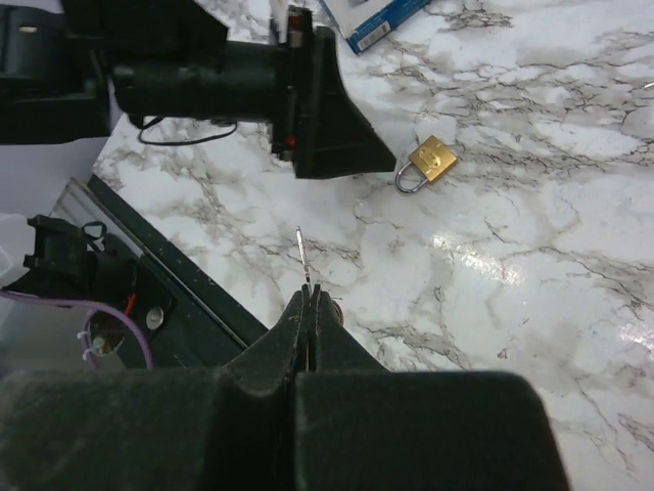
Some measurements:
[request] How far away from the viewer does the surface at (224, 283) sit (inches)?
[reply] 18 in
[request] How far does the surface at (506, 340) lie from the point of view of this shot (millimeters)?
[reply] 310 mm
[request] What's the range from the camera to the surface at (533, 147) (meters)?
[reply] 0.34 m
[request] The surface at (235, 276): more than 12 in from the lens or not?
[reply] yes
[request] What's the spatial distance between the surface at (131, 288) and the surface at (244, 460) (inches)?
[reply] 21 in
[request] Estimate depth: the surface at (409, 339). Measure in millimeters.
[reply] 347 mm
